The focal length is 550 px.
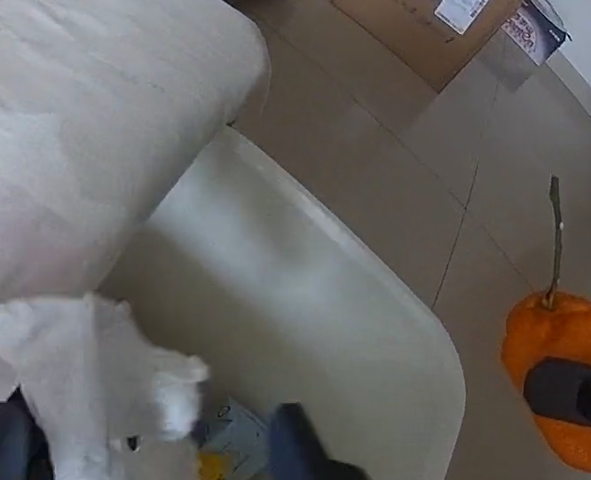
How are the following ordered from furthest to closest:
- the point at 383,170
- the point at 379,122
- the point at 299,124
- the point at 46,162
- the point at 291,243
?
the point at 379,122, the point at 383,170, the point at 299,124, the point at 291,243, the point at 46,162

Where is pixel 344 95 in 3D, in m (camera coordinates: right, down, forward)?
(0.093, -0.249, 0.931)

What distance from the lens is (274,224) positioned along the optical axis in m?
0.299

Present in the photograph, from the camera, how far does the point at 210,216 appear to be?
312 millimetres

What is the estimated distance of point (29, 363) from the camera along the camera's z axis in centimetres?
11.1

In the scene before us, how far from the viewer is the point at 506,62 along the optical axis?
1778mm

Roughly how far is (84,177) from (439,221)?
0.792m

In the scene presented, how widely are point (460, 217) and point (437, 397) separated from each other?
69.7 centimetres

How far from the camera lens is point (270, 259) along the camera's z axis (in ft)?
1.030

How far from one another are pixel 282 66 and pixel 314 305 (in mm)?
638

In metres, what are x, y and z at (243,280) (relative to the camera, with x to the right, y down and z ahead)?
(-0.032, 0.025, 0.332)

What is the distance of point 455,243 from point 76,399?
834mm

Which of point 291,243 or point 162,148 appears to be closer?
point 162,148

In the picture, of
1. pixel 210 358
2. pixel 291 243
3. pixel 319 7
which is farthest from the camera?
pixel 319 7

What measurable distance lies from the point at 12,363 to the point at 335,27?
3.575 ft

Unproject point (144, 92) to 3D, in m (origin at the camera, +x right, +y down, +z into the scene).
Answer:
(-0.054, -0.055, 0.192)

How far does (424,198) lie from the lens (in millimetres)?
897

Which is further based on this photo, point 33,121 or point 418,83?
point 418,83

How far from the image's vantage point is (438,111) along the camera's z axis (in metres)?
1.144

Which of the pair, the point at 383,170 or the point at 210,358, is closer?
the point at 210,358

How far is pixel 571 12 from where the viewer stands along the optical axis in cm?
212.6

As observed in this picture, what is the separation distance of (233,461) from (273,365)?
2.88 inches

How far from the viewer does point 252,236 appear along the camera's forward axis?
0.310 m
